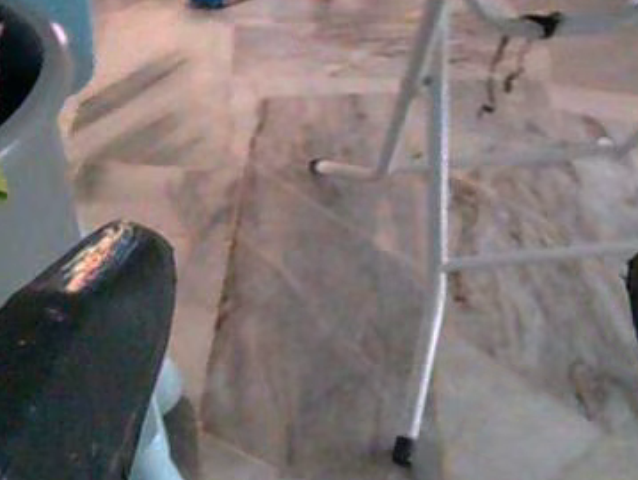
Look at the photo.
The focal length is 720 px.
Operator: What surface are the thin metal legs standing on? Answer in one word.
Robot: Floor
Operator: Relative to the camera, is the point @ (439,251) nearer than pixel (288,280)?
Robot: yes
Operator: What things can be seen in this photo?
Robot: There is a white metal frame with dark-tipped legs, a marbled tile floor, a dark gripper finger, and a pale rounded container-like object at the left edge.
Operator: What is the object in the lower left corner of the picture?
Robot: It is a dark, shiny, rounded finger that looks like part of the gripper.
